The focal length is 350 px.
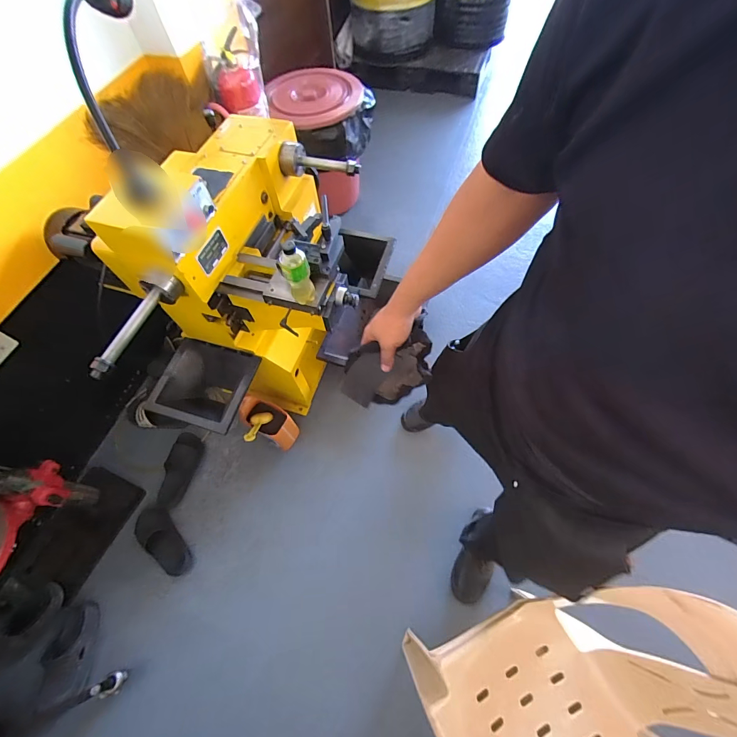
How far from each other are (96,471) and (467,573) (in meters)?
1.372

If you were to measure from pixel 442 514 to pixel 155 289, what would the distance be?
111.2 centimetres

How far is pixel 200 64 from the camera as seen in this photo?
1.263m

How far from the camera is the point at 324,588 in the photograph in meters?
1.183

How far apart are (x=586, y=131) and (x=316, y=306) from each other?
2.463 ft

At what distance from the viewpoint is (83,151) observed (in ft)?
3.753

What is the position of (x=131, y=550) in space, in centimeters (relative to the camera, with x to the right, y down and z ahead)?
(-79.8, 61.2, 119.2)

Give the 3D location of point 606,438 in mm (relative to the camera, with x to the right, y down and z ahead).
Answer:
(185, 54, 275)

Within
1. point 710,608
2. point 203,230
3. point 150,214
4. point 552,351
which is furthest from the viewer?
point 203,230

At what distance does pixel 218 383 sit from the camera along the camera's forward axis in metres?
1.239

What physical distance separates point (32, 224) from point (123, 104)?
0.503 m

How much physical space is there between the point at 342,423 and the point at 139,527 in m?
0.772

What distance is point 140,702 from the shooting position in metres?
1.027

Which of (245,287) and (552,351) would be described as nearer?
(552,351)

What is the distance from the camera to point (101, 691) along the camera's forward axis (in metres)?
0.970

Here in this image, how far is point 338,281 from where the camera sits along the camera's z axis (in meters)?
0.945

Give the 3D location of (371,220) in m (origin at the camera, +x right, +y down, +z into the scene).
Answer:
(0.018, -0.770, 1.849)

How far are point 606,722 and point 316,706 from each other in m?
0.751

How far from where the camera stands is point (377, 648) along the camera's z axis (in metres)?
1.074

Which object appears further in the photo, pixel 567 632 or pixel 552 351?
pixel 567 632

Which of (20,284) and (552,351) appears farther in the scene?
(20,284)

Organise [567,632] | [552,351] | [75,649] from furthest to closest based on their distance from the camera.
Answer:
[75,649], [567,632], [552,351]

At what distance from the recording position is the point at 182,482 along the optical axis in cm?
131.4
